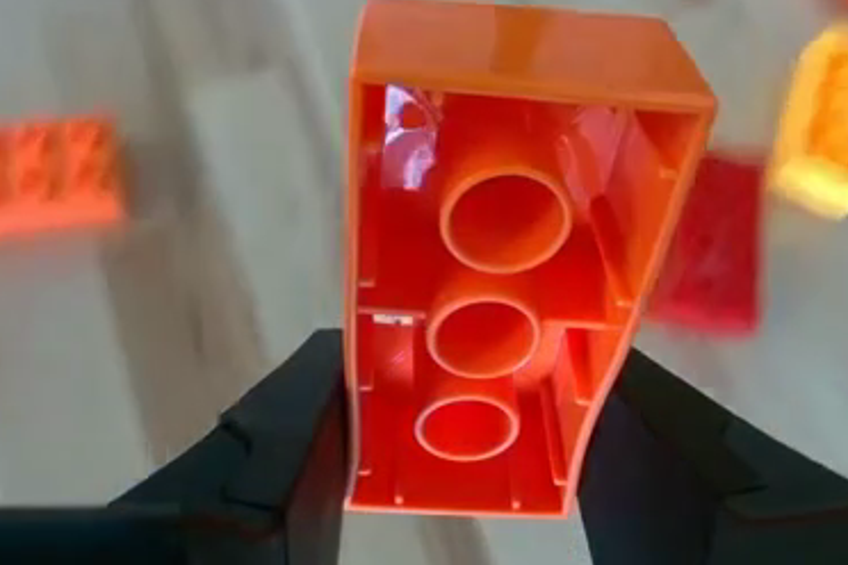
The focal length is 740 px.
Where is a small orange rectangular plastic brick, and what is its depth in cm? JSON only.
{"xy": [17, 178], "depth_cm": 22.7}
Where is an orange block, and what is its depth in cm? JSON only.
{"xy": [504, 217], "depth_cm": 7.9}
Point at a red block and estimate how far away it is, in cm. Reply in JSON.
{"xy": [707, 297], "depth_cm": 24.2}
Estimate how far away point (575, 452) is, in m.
0.091
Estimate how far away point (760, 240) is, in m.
0.249
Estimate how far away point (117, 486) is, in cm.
22.2
